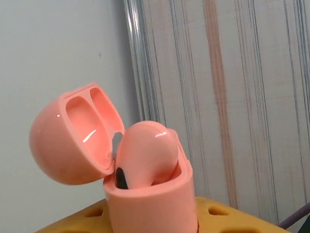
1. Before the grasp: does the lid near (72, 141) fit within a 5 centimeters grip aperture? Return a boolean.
true
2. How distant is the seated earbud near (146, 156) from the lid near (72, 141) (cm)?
around 1.7 centimeters
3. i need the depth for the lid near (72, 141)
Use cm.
around 6.5 centimeters
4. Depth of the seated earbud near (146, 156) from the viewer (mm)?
around 67 millimeters
